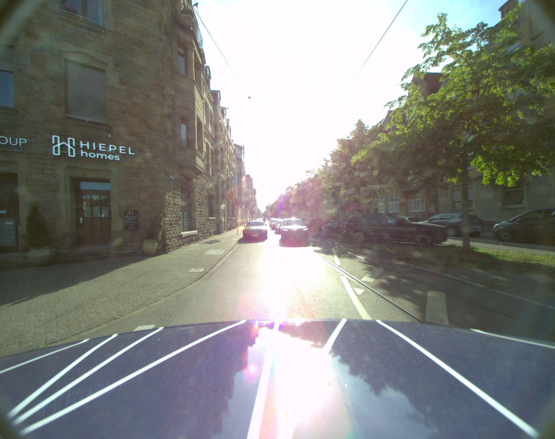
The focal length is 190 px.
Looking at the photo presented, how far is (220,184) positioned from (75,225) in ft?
40.1

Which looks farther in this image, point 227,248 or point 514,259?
point 227,248

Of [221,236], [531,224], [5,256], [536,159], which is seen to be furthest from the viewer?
[221,236]

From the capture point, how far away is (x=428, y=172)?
20.5ft

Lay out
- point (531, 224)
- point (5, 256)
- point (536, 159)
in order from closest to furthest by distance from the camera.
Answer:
1. point (536, 159)
2. point (5, 256)
3. point (531, 224)

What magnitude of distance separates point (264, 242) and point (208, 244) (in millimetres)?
3700

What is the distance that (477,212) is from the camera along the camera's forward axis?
1621 cm

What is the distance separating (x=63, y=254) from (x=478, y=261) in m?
13.6

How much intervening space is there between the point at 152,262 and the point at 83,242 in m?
2.74

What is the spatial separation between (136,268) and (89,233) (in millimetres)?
2901

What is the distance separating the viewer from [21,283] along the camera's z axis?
17.1 feet

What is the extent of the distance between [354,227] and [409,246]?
2.76 meters

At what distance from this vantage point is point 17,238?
6.40 meters

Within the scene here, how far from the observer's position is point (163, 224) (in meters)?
8.12

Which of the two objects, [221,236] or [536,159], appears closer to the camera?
[536,159]

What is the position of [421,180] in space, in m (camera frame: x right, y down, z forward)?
(5.99, -1.73, 8.18)

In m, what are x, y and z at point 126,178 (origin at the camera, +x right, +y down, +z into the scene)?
(-5.94, -1.67, 7.62)

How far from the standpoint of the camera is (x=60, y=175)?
669 centimetres

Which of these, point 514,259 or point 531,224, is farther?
point 531,224

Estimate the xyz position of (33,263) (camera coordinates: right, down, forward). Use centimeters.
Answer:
(-763, 131, 606)

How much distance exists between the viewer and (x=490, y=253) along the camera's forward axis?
318 inches

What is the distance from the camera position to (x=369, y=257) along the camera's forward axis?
785 centimetres

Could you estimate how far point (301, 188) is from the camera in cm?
2368
